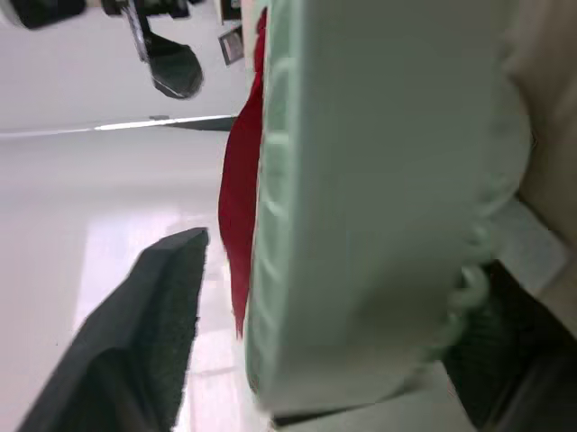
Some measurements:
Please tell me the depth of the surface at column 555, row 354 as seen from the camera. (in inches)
Maybe 2.3 in.
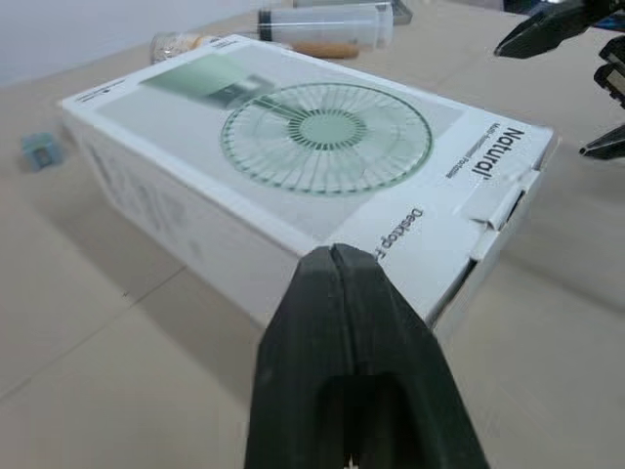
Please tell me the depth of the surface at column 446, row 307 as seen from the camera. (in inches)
Maybe 5.4 in.
